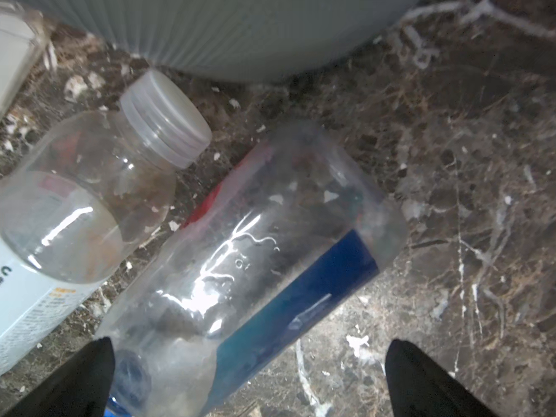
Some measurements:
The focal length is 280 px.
(1) If the image is covered over from the bottom upward, is the white cap located at (165, 118) hidden before the white-capped bottle located at (55, 226)?
Solution: no
(2) If the white-capped bottle located at (55, 226) and the white cap located at (165, 118) were packed into a tray keeping their left-to-right order from the photo, which end would the white-capped bottle located at (55, 226) go in, left or right?
Solution: left
(3) Answer true or false: the white cap located at (165, 118) is to the left of the white-capped bottle located at (55, 226).
Solution: false
(4) If the picture loses rows of pixels from its bottom, does the white cap located at (165, 118) outlast the white-capped bottle located at (55, 226)?
Solution: yes
